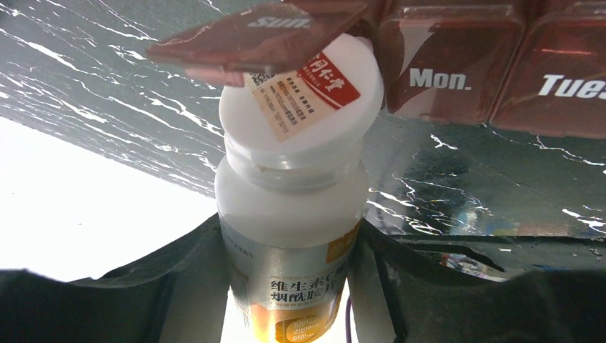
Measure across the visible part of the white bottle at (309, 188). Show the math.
True span ~ 4.8 cm
Edges: (214, 183), (367, 192)
Span in pixels = sqrt((367 - 214)**2 + (192 - 183)**2) = 153 px
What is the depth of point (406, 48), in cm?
7.3
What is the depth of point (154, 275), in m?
0.066
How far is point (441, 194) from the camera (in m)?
0.205
